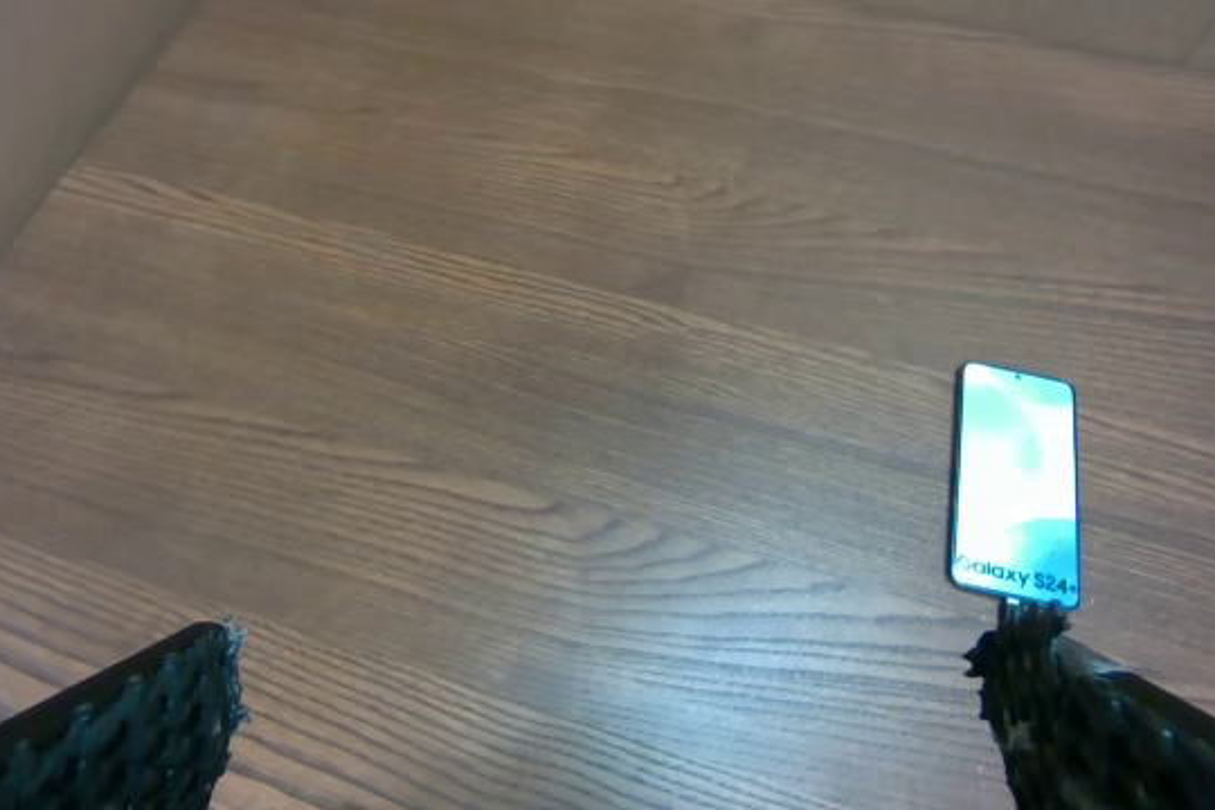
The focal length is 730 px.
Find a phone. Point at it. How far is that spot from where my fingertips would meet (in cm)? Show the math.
Where the fingertips would meet: pixel (584, 665), depth ≈ 9.5 cm
Phone: pixel (1018, 430), depth ≈ 48.0 cm
Forward = object depth - fingertip depth = 48.0 - 9.5 = 38.5 cm
Right of the fingertips ≈ 28.3 cm
Down from the fingertips ≈ -1.8 cm
Straight-line distance = √(forward² + right² + down²) = √(38.5² + 28.3² + (-1.8)²) = 47.8 cm
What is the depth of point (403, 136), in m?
0.597
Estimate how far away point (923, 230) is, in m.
0.557
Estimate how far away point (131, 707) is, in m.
0.076
